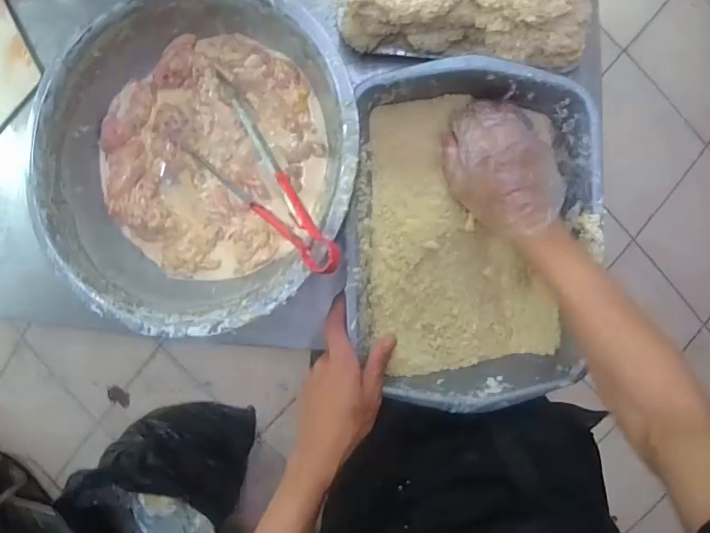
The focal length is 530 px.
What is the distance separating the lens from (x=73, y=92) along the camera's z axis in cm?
52.3

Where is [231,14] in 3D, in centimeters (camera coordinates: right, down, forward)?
(-14.3, -28.0, 53.1)

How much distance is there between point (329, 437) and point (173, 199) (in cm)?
33.9

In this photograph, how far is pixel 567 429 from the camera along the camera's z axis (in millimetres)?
510

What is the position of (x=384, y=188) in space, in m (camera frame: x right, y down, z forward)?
(0.031, -0.081, 0.540)

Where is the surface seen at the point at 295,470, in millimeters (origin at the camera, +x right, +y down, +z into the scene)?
(-57, 189, 459)

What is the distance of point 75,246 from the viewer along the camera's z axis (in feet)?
1.737

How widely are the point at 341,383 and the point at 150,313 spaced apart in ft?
0.682

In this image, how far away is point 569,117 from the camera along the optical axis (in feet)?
1.665

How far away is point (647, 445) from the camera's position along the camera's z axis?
332mm

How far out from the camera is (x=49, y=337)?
4.755ft

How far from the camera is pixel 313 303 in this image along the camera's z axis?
641 millimetres

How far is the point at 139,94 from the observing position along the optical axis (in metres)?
0.584

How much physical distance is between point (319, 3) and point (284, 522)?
571mm

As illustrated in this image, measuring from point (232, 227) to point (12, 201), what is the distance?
36.3cm

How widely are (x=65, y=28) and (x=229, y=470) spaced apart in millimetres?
1072

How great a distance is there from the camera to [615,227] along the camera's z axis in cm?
137.3
